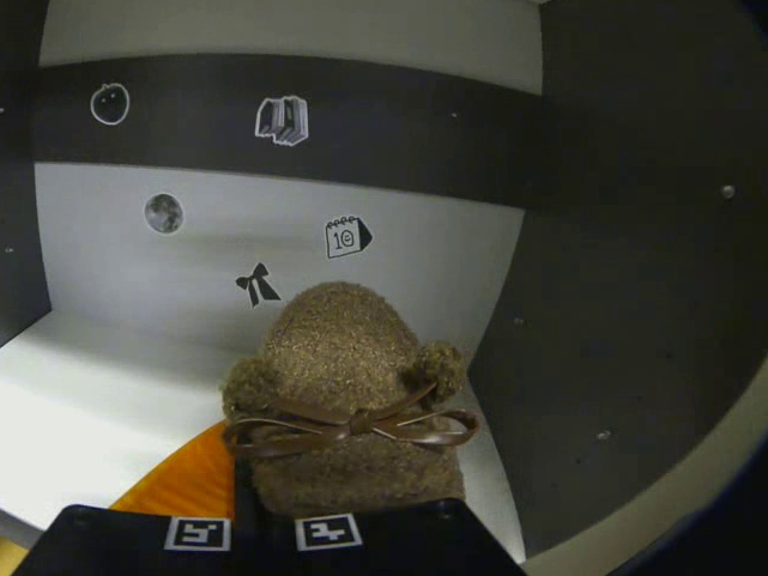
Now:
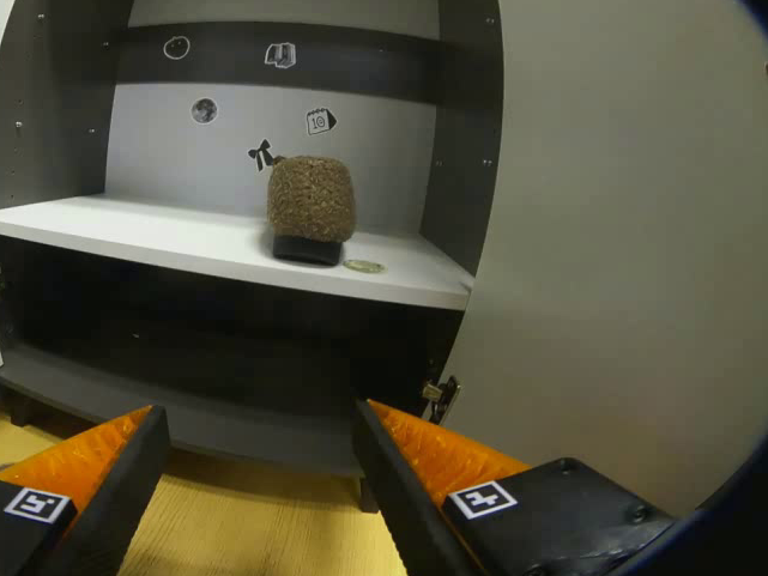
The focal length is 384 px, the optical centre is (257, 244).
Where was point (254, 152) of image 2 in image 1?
[245, 281]
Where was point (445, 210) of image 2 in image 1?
[511, 398]
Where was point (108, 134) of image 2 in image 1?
[39, 240]
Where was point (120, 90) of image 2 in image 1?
[41, 172]
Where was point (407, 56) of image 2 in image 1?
[491, 126]
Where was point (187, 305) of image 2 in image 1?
hidden
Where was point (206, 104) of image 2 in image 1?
[166, 204]
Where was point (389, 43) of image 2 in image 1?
[465, 100]
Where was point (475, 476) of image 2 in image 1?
on the gripper
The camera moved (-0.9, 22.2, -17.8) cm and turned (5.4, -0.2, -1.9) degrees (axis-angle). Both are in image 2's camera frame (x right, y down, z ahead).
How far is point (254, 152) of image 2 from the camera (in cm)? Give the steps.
Same point in image 1: (245, 281)
Lens distortion: too large to triangulate
Depth ≈ 53.5 cm
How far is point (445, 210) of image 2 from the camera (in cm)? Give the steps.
Same point in image 1: (511, 398)
Lens distortion: too large to triangulate
Depth ≈ 40.8 cm
